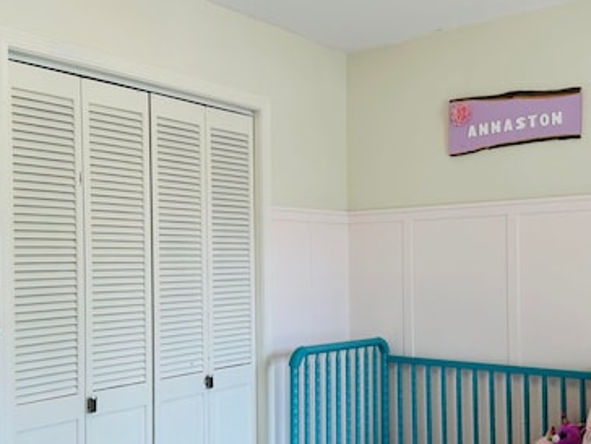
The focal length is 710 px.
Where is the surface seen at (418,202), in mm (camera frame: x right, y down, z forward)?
(598, -92, 3482)

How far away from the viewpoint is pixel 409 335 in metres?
3.45

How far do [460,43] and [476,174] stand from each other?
0.62m

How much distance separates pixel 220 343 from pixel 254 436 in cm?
48

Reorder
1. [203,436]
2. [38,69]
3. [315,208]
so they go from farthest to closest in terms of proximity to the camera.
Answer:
[315,208] → [203,436] → [38,69]

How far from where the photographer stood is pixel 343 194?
3.72 metres

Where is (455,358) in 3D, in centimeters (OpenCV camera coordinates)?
(75, 64, 329)

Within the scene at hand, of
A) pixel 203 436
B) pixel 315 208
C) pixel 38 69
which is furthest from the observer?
pixel 315 208

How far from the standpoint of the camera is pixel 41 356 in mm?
2363

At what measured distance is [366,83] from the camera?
12.2 ft

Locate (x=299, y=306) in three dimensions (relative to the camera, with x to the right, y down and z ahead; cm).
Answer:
(2, 40, 338)

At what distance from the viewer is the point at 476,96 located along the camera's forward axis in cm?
331

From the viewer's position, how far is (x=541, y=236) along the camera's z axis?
3.07 metres

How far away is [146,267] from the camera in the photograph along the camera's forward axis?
8.96 ft

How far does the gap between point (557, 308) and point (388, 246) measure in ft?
2.88

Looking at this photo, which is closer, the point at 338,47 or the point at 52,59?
the point at 52,59

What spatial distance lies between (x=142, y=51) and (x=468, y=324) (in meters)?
1.85

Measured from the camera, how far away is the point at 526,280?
3101mm

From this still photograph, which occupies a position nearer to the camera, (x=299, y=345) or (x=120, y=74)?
(x=120, y=74)

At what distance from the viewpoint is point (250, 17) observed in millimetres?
3204

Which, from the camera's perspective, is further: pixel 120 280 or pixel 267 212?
pixel 267 212

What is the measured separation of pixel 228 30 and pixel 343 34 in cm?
63

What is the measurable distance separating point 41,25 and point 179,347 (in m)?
1.29
